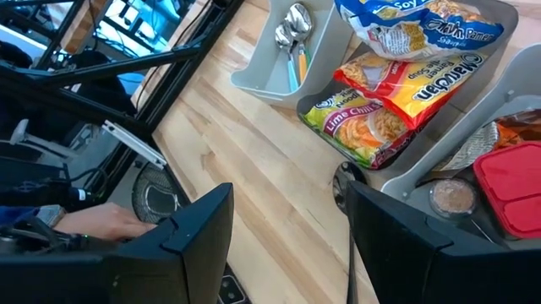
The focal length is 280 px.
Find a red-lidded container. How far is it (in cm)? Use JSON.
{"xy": [509, 187], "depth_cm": 20.4}
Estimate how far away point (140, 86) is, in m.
0.743
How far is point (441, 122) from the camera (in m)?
0.316
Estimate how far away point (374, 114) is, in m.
0.291
